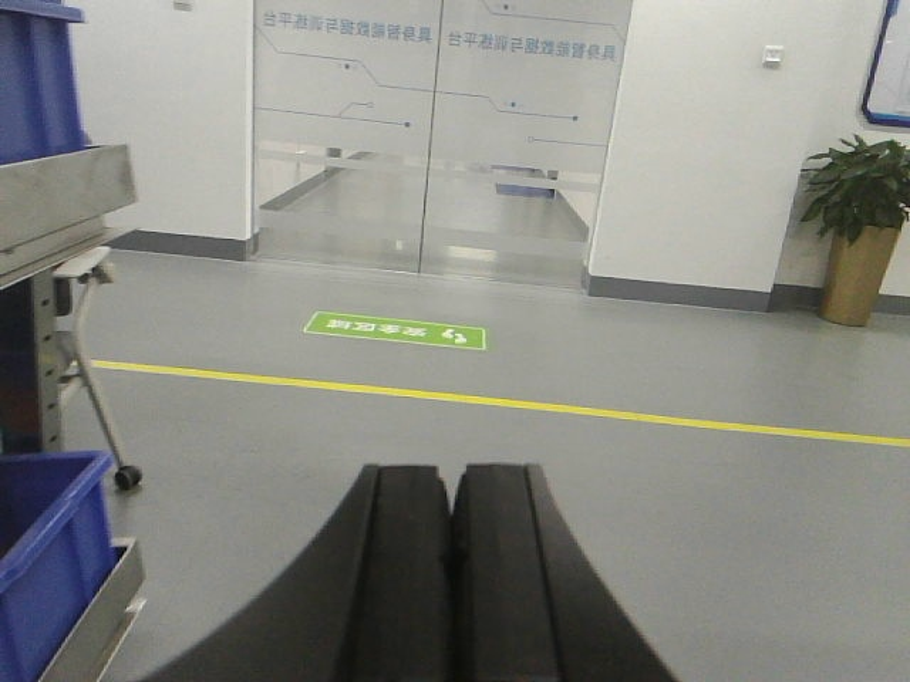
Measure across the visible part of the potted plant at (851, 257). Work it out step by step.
Real span ~ 93.9 cm
Edges: (845, 324), (863, 139)
Apparent span = sqrt((863 - 845)**2 + (324 - 139)**2) = 186 px
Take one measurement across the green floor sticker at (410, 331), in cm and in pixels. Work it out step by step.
Real span ~ 76.0 cm
Edges: (308, 321), (486, 339)
Apparent span = sqrt((486 - 308)**2 + (339 - 321)**2) = 179 px
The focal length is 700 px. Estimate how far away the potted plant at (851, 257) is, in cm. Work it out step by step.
Distance from the camera = focal length * real span / apparent span = 700 * 93.9 / 186 = 353.4 cm
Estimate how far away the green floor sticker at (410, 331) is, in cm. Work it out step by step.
Distance from the camera = focal length * real span / apparent span = 700 * 76.0 / 179 = 297.2 cm
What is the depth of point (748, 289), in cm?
369.5
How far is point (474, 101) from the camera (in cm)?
353.7
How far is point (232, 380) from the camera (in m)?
2.357
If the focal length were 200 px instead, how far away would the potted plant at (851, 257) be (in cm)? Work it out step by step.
Distance from the camera = focal length * real span / apparent span = 200 * 93.9 / 186 = 101.0 cm
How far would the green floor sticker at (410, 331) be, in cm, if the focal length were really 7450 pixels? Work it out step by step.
Distance from the camera = focal length * real span / apparent span = 7450 * 76.0 / 179 = 3163.1 cm
